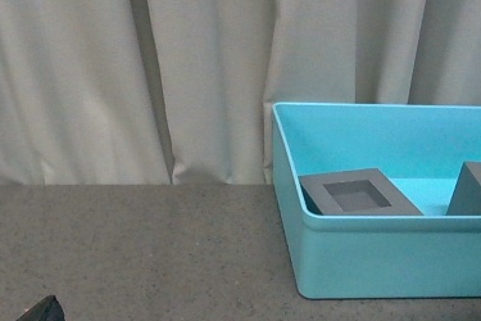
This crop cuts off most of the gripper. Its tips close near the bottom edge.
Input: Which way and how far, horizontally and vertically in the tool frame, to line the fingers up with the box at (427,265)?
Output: 17.3 centimetres to the right, 20.1 centimetres down
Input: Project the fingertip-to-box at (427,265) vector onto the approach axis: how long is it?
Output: about 29.5 centimetres
